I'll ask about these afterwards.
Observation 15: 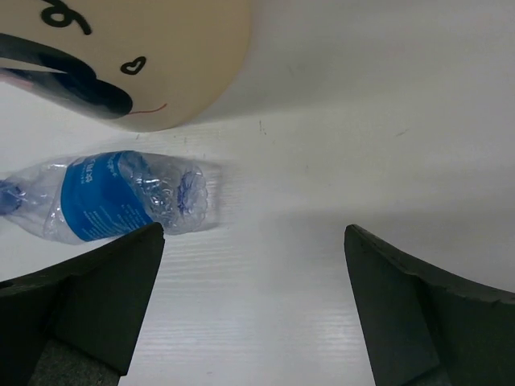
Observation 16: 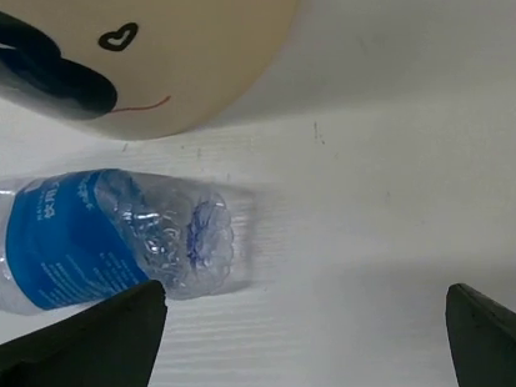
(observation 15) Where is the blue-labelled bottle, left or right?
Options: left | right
left
